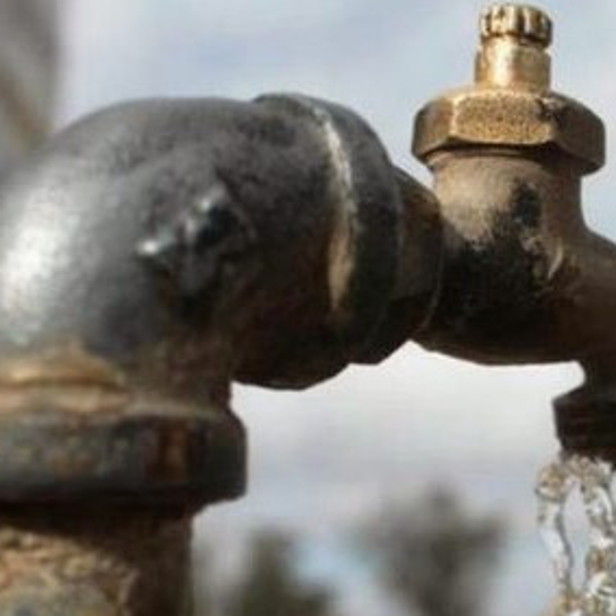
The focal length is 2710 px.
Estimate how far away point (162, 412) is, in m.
0.321
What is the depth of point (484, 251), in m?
0.382
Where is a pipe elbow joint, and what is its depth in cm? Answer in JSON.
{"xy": [164, 297], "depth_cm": 32.9}
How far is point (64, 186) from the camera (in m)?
0.331
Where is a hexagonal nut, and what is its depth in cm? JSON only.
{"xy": [510, 125], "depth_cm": 38.7}
